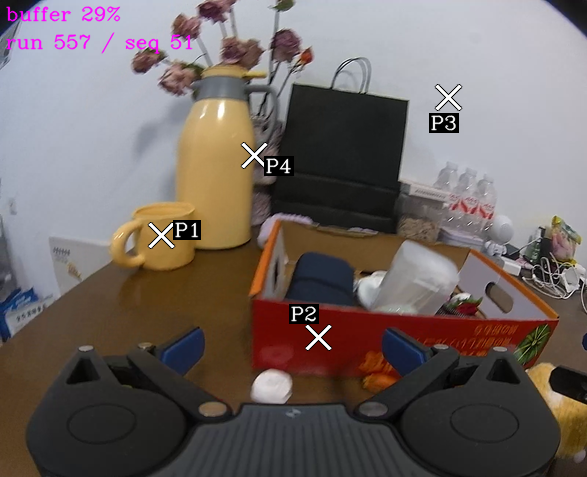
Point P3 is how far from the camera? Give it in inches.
Seen from the camera, point P3 lies at a depth of 20.4 inches.
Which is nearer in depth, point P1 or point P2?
Measured from the camera, the closer of point P1 and point P2 is point P2.
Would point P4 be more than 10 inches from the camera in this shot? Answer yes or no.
yes
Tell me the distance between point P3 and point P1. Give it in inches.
Point P1 lies at a distance from point P3 of about 28.3 inches.
